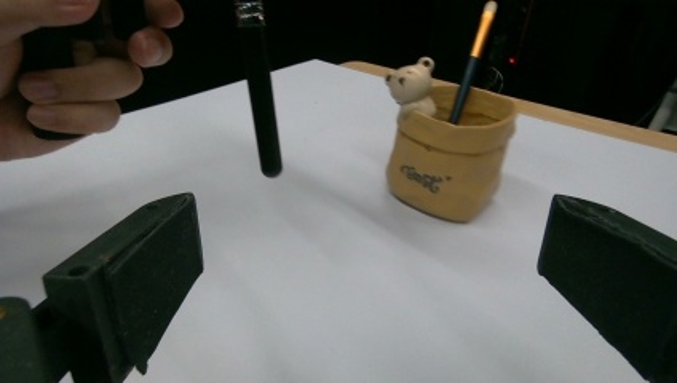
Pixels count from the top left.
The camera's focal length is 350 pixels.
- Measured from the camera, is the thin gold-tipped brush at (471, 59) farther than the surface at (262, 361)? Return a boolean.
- True
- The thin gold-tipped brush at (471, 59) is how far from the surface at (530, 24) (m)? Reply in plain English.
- The estimated distance from the thin gold-tipped brush at (471, 59) to the surface at (530, 24) is 1.813 m.
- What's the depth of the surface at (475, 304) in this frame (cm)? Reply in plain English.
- The camera is separated from the surface at (475, 304) by 19.5 cm.
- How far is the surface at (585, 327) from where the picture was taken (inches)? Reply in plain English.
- The distance between the lens and the surface at (585, 327) is 7.1 in.
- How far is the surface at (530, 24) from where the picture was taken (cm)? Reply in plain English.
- The surface at (530, 24) appears at a camera distance of 168.4 cm.
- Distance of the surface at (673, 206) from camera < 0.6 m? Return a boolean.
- True
